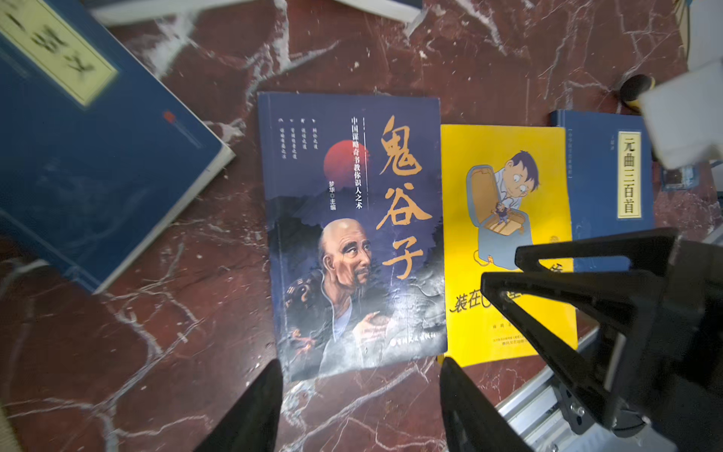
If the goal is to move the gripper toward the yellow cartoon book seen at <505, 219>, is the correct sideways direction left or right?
right
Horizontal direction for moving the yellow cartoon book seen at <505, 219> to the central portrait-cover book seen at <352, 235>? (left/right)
left
